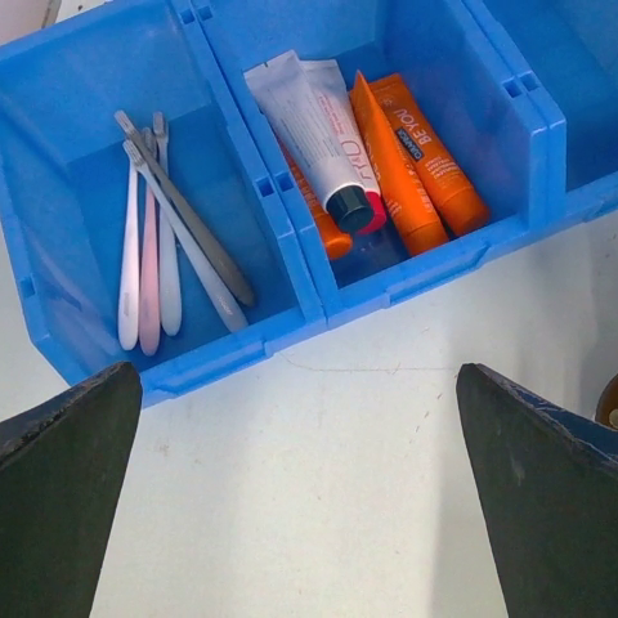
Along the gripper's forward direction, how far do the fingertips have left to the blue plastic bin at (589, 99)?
32.5 cm.
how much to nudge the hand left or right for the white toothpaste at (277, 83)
Left: 1.7 cm.
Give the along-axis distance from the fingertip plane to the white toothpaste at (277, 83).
32.4 cm.
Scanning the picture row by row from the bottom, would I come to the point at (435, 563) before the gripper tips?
Yes.
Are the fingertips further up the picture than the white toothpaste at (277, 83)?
No.
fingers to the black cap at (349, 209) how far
22.3 cm.
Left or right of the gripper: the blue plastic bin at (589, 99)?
Right.
